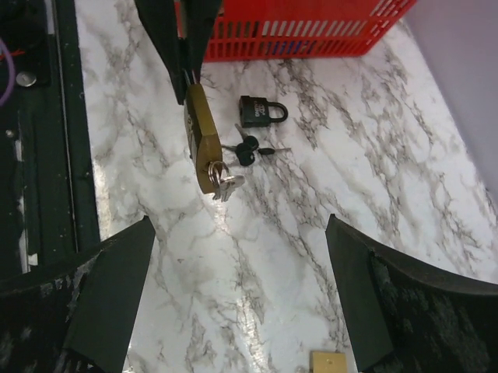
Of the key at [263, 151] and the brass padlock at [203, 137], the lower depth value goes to the brass padlock.
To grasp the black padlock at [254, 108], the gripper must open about 5.3cm.
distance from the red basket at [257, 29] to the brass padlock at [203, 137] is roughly 42.1cm
